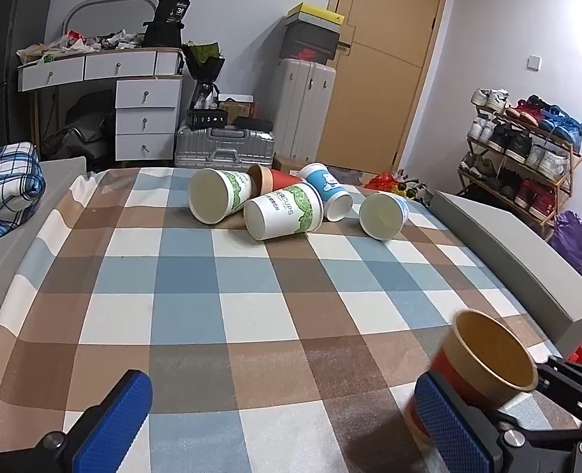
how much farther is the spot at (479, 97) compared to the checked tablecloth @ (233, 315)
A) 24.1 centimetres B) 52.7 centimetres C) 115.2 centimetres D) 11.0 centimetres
C
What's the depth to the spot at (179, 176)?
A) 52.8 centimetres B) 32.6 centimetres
A
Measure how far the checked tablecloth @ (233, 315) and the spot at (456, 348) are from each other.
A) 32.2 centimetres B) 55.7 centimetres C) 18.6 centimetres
C
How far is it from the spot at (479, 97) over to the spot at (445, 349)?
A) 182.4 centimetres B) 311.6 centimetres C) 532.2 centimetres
A
